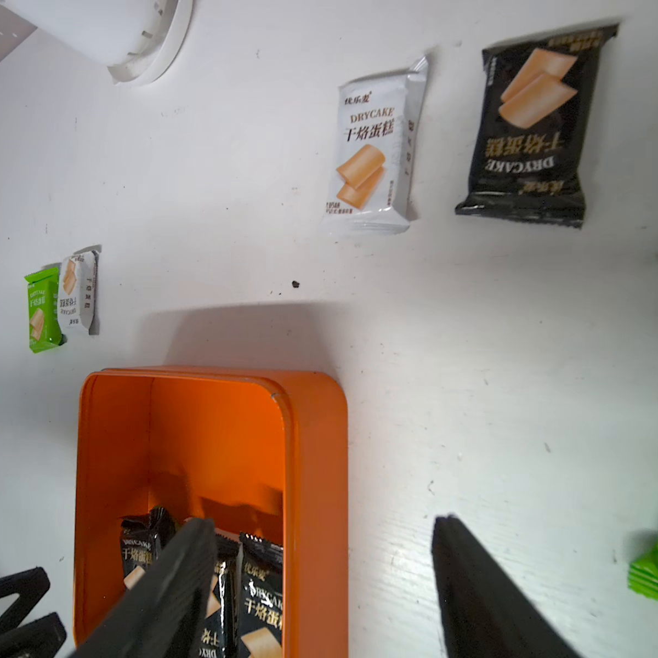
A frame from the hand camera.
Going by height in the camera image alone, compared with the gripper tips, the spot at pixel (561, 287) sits higher.
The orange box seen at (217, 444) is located 19cm from the end effector's fingertips.
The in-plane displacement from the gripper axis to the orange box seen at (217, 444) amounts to 8cm to the left and 10cm down.
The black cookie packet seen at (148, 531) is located 21cm from the end effector's fingertips.
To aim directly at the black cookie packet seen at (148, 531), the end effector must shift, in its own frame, down.
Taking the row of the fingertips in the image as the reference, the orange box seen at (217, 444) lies above it.
